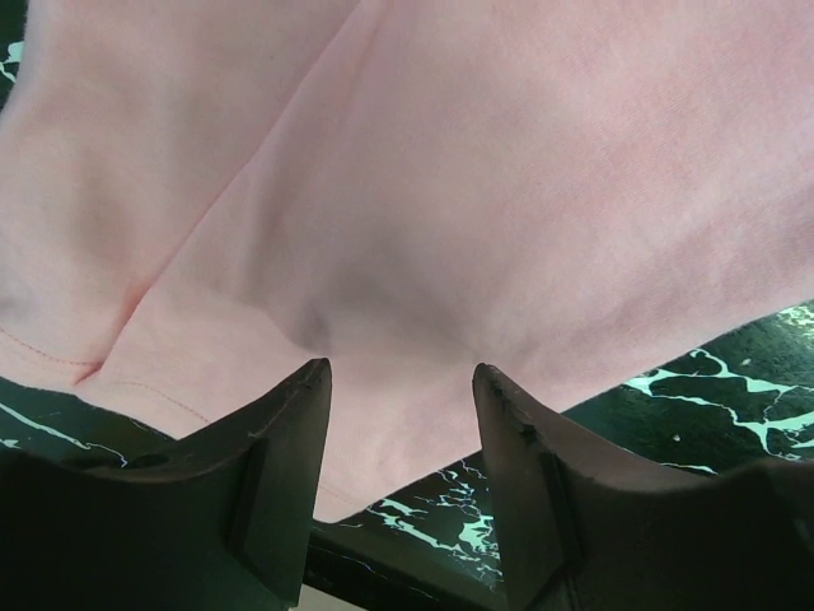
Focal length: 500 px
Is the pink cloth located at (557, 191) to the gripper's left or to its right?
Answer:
Right
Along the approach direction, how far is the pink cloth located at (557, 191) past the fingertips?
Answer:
0.7 inches
